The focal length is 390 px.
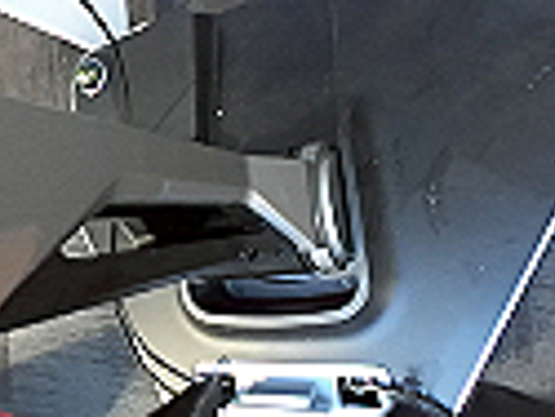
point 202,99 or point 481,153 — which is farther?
point 202,99

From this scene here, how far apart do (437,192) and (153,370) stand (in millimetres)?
397

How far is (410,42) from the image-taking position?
397 mm

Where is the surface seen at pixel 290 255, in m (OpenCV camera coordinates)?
(0.011, 0.040, 0.331)

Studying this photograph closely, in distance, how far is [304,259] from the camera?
0.340 metres

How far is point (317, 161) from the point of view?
33.6 cm

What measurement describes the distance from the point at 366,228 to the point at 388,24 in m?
0.217

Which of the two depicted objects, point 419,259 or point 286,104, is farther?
point 286,104

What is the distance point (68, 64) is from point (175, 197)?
94.2 centimetres

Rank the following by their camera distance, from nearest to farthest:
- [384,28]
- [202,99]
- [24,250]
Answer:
1. [24,250]
2. [384,28]
3. [202,99]

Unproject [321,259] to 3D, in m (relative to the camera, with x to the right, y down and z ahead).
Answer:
(0.039, 0.045, 0.340)

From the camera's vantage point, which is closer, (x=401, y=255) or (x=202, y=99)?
(x=401, y=255)

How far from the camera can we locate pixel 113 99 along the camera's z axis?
55.9cm

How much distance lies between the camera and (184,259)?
0.210 metres

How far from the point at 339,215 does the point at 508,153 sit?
0.163 m

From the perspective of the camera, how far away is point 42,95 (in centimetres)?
100.1

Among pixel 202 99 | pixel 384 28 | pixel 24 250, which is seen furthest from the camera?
pixel 202 99

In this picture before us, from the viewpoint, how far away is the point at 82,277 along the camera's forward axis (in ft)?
0.515

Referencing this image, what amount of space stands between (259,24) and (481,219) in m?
0.375

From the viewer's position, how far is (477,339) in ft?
1.125

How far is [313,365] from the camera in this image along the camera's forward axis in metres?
0.399

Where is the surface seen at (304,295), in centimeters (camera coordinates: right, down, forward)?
(3.1, 10.0, 44.5)

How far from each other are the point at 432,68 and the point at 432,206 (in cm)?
13.8
